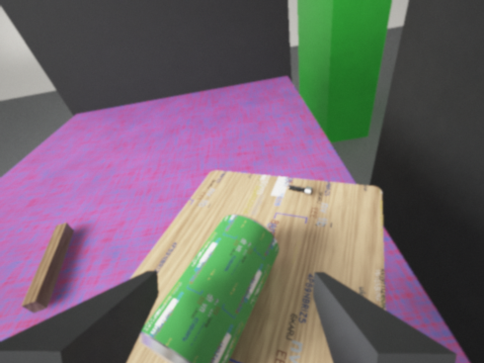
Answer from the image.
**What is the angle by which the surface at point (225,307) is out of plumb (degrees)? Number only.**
44

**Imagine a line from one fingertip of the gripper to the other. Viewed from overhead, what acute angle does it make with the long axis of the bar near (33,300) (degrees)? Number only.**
72

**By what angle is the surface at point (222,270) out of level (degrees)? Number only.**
19

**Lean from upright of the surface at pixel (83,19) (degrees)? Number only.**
0

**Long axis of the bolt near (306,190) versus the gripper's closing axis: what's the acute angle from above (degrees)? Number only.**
27

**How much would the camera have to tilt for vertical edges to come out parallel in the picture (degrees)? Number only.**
38

